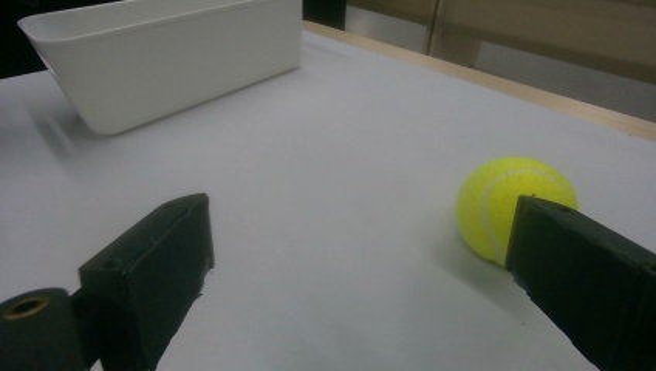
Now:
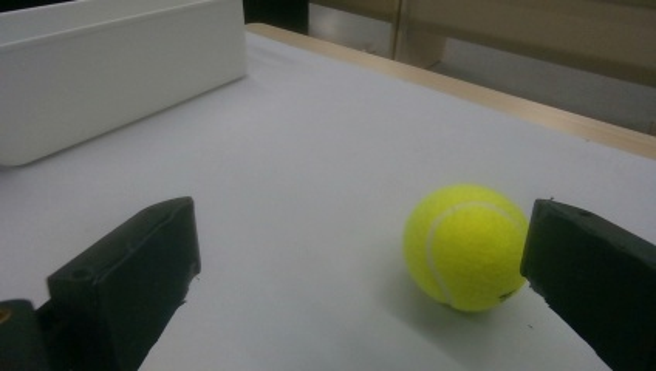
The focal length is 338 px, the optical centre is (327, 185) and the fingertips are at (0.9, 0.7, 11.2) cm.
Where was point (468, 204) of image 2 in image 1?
[520, 170]
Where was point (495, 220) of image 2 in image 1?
[545, 184]
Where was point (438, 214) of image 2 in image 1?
[493, 178]
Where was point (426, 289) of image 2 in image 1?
[476, 247]
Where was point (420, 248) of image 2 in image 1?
[474, 207]
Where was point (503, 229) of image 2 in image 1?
[552, 191]
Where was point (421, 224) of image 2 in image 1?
[476, 188]
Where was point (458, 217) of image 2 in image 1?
[511, 180]
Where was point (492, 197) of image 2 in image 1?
[542, 166]
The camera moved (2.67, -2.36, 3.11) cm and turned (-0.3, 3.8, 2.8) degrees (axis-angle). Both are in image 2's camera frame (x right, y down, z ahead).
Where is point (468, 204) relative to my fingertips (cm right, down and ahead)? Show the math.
In image 1: (520, 170)
Lens distortion: small
Corrected for the turn = (520, 170) rotated by (0.3, -3.8, -2.8) degrees = (490, 160)
Shift in y = 160 − 204 = -44 px
Pixels from centre = 160 − 185 = -25 px
Depth = (focal length × move down − pixels from centre × move ahead) ÷ shift = (338 × (-2.36) − (-25) × 3.11) ÷ (-44) = (-797.68 − (-77.75)) ÷ (-44) = -719.93 ÷ (-44) = 16.4 cm
Right of the camera = (x − centre x) × depth ÷ focal length = (468 − 327) × 16.4 ÷ 338 = 6.8 cm
Down from the camera = (y − centre y) × depth ÷ focal length = (204 − 185) × 16.4 ÷ 338 = 0.9 cm
Offset = (right, down, depth) − fingertips = (6.8, 0.9, 16.4) − (0.9, 0.7, 11.2) = (5.9, 0.2, 5.2) cm
Between the fingers? no
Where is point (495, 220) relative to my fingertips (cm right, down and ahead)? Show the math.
In image 1: (545, 184)
Lens distortion: small
Corrected for the turn = (545, 184) rotated by (0.3, -3.8, -2.8) degrees = (514, 173)
Shift in y = 173 − 220 = -47 px
Pixels from centre = 173 − 185 = -12 px
Depth = (focal length × move down − pixels from centre × move ahead) ÷ shift = (338 × (-2.36) − (-12) × 3.11) ÷ (-47) = (-797.68 − (-37.32)) ÷ (-47) = -760.36 ÷ (-47) = 16.2 cm
Right of the camera = (x − centre x) × depth ÷ focal length = (495 − 327) × 16.2 ÷ 338 = 8.1 cm
Down from the camera = (y − centre y) × depth ÷ focal length = (220 − 185) × 16.2 ÷ 338 = 1.7 cm
Offset = (right, down, depth) − fingertips = (8.1, 1.7, 16.2) − (0.9, 0.7, 11.2) = (7.2, 1.0, 5.0) cm
Between the fingers? no
